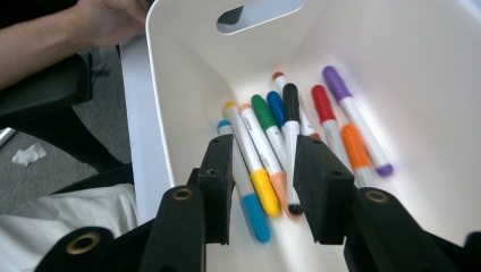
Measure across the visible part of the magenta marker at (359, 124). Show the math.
Physical size: about 13.1 cm
Endpoints: (326, 66), (388, 175)
Size in the image = sqrt((388 - 326)^2 + (175 - 66)^2) = 125 px
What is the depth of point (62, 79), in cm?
32.1
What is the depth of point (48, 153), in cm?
112.5
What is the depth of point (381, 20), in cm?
20.4
